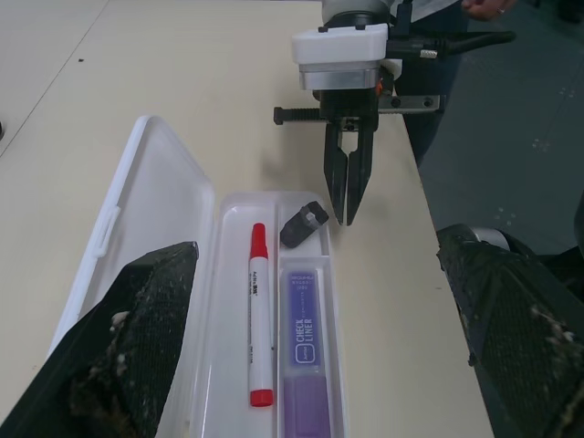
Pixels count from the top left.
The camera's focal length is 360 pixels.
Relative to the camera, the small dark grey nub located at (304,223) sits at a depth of 27.4 cm.
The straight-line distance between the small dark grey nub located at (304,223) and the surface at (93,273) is 15.2 cm.
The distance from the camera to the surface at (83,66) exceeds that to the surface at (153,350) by 37.0 cm.
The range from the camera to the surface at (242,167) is 33.4 cm.
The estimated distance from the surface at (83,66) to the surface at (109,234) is 37.6 cm.
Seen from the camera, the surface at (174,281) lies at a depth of 8.6 cm.
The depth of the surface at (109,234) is 16.8 cm.
